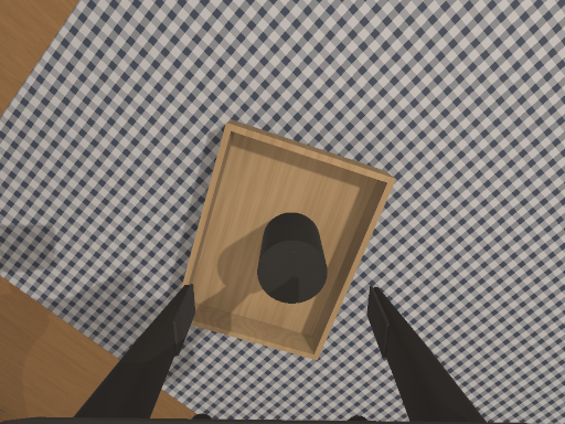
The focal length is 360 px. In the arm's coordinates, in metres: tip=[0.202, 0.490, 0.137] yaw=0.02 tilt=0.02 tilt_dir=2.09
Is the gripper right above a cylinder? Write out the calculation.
Cylinder: at (291, 258)
Where the gripper would land: (282, 252)
Gap right in the image ≈ 0.006 m
Gap up in the image ≈ -0.004 m
Image right, in the arm's axes = (cos(yaw), sin(yaw)) = (cos(0.02), sin(0.02)) = (1.000, 0.020)
Image up, in the arm's axes = (-sin(yaw), cos(yaw)) = (-0.020, 1.000)
Move = gap right × image right + gap up × image up = 0.006 × (1.000, 0.020) + (-0.004) × (-0.020, 1.000) = (0.006, -0.004) m
Target = tip + move = (0.202, 0.490) + (0.006, -0.004) = (0.208, 0.486) m
Length of the move = √(0.006² + (-0.004)²) = 0.007 m
Lined up (within 0.02 m)? 0.007 < 0.02, so yes
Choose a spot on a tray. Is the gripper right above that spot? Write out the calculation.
Tray: at (243, 223)
Where the gripper would land: (282, 252)
Gap right in the image ≈ -0.030 m
Gap up in the image ≈ -0.001 m
Image right, in the arm's axes = (cos(yaw), sin(yaw)) = (cos(0.02), sin(0.02)) = (1.000, 0.020)
Image up, in the arm's axes = (-sin(yaw), cos(yaw)) = (-0.020, 1.000)
Move = gap right × image right + gap up × image up = -0.030 × (1.000, 0.020) + (-0.001) × (-0.020, 1.000) = (-0.030, -0.002) m
Target = tip + move = (0.202, 0.490) + (-0.030, -0.002) = (0.172, 0.488) m
Length of the move = √((-0.030)² + (-0.002)²) = 0.030 m
Lined up (within 0.02 m)? 0.030 ≥ 0.02, so no
